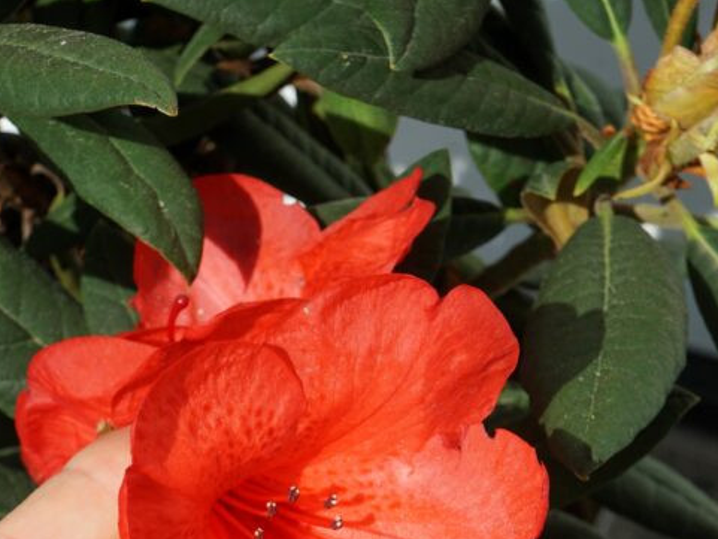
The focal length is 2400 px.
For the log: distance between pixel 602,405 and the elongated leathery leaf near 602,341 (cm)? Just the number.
1.7

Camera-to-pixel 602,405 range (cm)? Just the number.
37.7

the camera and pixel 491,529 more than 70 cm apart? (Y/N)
N

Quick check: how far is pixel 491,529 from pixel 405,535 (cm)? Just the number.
1.8

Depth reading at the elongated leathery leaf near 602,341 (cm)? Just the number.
39.0

